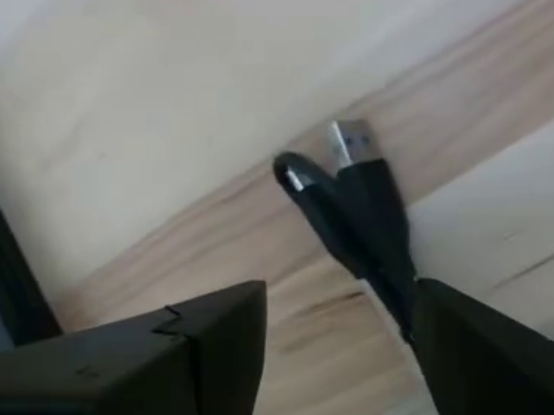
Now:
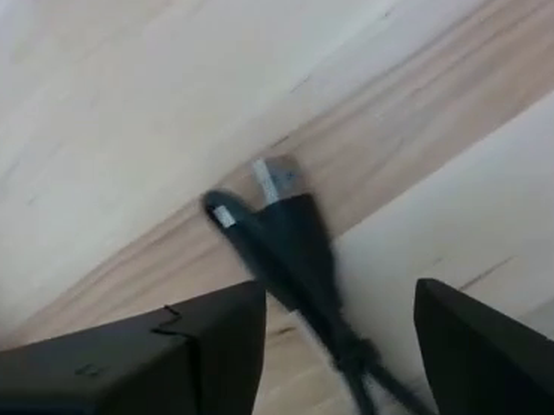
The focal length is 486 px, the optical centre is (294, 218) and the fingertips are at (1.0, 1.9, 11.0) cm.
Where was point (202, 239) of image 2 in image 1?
[272, 200]
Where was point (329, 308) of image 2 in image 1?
[400, 276]
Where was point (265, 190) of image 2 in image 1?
[338, 153]
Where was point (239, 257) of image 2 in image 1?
[308, 221]
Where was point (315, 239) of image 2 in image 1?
[389, 204]
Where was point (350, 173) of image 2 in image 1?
[426, 140]
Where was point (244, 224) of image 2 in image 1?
[314, 189]
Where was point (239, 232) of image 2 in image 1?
[309, 196]
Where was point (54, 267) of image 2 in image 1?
[120, 223]
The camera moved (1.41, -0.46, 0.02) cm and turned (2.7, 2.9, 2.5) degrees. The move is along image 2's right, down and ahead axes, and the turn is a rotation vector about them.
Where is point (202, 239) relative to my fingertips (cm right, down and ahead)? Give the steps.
Match in image 1: (272, 200)
Lens distortion: small
Corrected for the turn = (272, 200) rotated by (-2.7, -2.9, -2.5) degrees = (247, 224)
Parallax in x = 247 − 202 = 45 px
Pixels from centre = 247 − 294 = -47 px
Depth = (focal length × move right − pixels from centre × move ahead) ÷ parallax = (486 × 1.41 − (-47) × 0.02) ÷ 45 = (685.26 − (-0.94)) ÷ 45 = 686.2 ÷ 45 = 15.2 cm
Right of the camera = (x − centre x) × depth ÷ focal length = (202 − 294) × 15.2 ÷ 486 = -2.9 cm
Down from the camera = (y − centre y) × depth ÷ focal length = (239 − 218) × 15.2 ÷ 486 = 0.7 cm
From the fingertips = (right, down, depth) − fingertips = (-2.9, 0.7, 15.2) − (1.0, 1.9, 11.0) = (-3.9, -1.2, 4.2) cm
Between the fingers? no
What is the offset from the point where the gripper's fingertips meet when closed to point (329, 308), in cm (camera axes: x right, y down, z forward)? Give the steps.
Match in image 1: (400, 276)
Lens distortion: small
Corrected for the turn = (400, 276) rotated by (-2.7, -2.9, -2.5) degrees = (378, 295)
Parallax in x = 378 − 329 = 49 px
Pixels from centre = 378 − 294 = 84 px
Depth = (focal length × move right − pixels from centre × move ahead) ÷ parallax = (486 × 1.41 − 84 × 0.02) ÷ 49 = (685.26 − 1.68) ÷ 49 = 683.58 ÷ 49 = 14.0 cm
Right of the camera = (x − centre x) × depth ÷ focal length = (329 − 294) × 14.0 ÷ 486 = 1.0 cm
Down from the camera = (y − centre y) × depth ÷ focal length = (308 − 218) × 14.0 ÷ 486 = 2.6 cm
From the fingertips = (right, down, depth) − fingertips = (1.0, 2.6, 14.0) − (1.0, 1.9, 11.0) = (0.0, 0.7, 3.0) cm
Between the fingers? no
